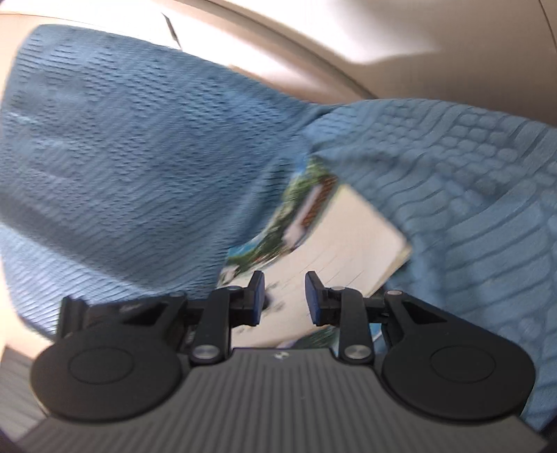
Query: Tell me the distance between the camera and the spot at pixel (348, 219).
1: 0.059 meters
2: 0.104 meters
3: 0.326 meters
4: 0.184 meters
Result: 4
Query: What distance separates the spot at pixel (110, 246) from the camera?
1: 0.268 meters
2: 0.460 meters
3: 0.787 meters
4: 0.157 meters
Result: 1
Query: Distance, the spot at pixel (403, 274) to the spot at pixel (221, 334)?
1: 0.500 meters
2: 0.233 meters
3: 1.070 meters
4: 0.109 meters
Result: 4
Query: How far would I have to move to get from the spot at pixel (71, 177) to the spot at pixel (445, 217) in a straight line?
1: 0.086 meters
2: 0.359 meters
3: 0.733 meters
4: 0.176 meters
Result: 2
